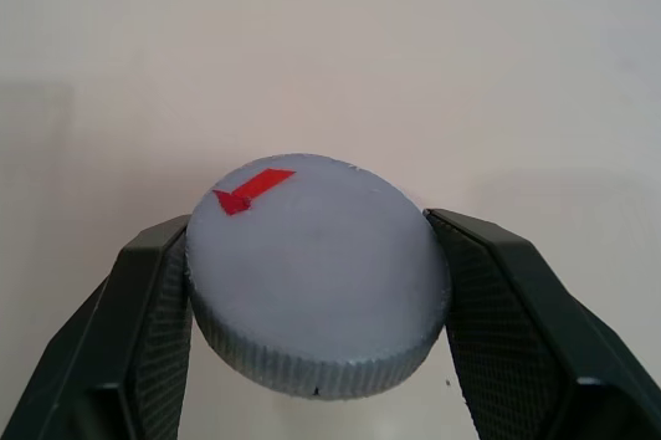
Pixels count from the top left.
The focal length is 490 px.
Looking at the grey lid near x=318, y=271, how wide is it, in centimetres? 4.5 centimetres
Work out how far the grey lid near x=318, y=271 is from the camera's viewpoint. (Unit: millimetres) 82 millimetres
